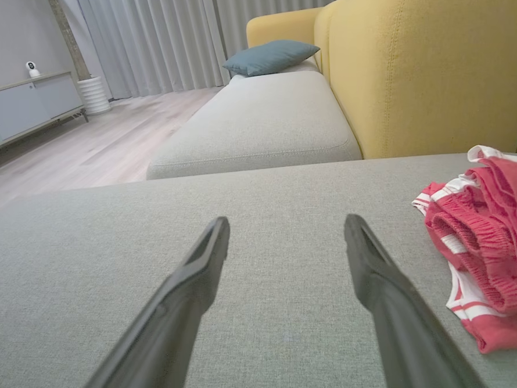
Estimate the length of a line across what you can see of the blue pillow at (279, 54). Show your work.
Real size ≈ 52.6 cm
Opposite edges: (229, 70), (312, 45)
Apparent size = √((312 − 229)² + (70 − 45)²) = 87 px
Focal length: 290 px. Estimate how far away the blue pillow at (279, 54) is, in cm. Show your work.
Depth = focal length × real size / apparent size = 290 × 52.6 / 87 = 175.3 cm
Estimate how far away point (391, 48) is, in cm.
52.2
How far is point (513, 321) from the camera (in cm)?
20.4
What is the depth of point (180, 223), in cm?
38.1
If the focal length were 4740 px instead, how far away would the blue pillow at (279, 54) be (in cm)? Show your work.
Depth = focal length × real size / apparent size = 4740 × 52.6 / 87 = 2865.8 cm
